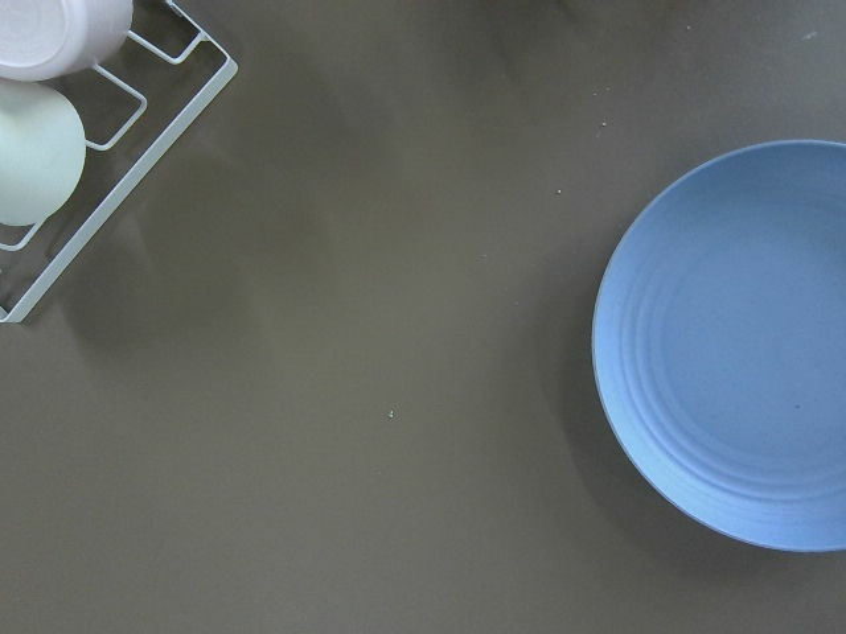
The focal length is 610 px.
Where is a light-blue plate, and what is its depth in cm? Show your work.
Position in the image: (721, 316)
Edges: (719, 157), (719, 530)
Size in pixels = 530 - 157 = 373 px
Actual size ≈ 20.8 cm
Distance = focal length * actual size / size in pixels = 610 * 20.8 / 373 = 34.0 cm
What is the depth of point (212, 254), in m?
0.398
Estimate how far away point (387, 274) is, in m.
0.386
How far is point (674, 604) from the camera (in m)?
0.363
